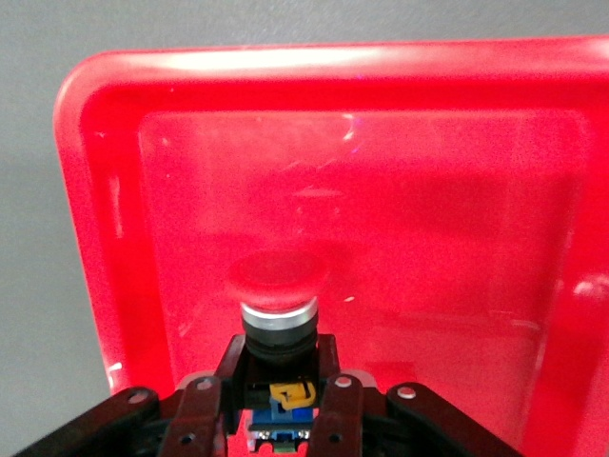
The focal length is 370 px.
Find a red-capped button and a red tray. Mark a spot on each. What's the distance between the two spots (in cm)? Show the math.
Red-capped button: at (273, 281), depth ≈ 13.0 cm
Red tray: at (441, 168), depth ≈ 17.5 cm
Offset across the image ≈ 8.9 cm
Depth offset = 17.5 − 13.0 = 4.5 cm
Straight-line distance = √(offset across the image² + depth offset²) = √(8.9² + 4.5²) = 10.0 cm
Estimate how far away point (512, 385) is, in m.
0.206
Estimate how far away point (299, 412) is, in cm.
13.7
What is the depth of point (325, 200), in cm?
18.9
